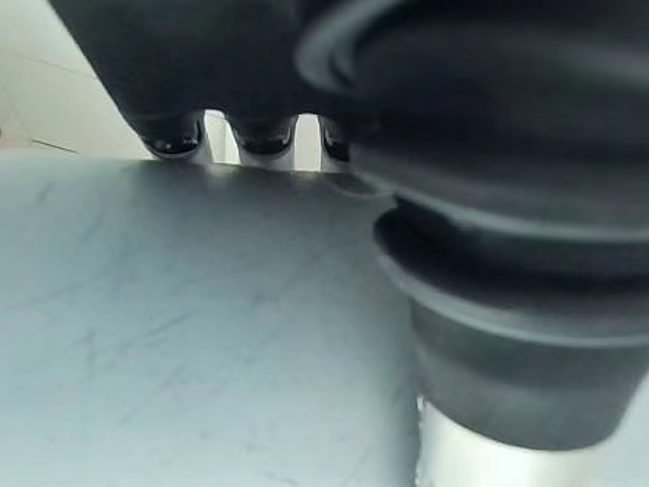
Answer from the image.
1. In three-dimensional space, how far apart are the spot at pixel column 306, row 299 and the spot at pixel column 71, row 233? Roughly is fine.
2 inches.
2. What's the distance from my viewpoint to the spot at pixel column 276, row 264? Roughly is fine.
3 inches.
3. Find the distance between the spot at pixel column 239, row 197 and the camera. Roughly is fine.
4 inches.
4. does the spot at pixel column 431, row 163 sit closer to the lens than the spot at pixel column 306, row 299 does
Yes.
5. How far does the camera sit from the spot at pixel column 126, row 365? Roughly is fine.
3 inches.
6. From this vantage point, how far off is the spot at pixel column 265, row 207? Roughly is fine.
4 inches.
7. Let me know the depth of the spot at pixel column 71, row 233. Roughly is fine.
3 inches.
